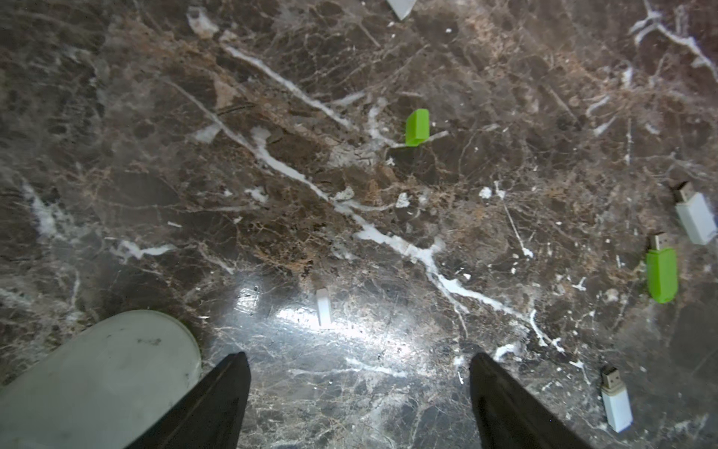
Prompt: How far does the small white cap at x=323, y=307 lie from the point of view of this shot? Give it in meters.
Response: Its depth is about 0.164 meters.

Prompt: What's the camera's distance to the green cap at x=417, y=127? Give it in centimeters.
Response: It's about 14.9 centimeters away.

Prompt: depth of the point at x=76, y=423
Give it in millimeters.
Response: Approximately 87 millimeters.

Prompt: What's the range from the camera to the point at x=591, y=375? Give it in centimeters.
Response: Roughly 21.2 centimeters from the viewpoint.

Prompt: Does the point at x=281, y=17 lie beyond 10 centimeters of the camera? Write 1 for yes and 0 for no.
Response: 1

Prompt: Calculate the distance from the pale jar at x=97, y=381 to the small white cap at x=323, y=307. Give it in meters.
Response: Roughly 0.104 meters.

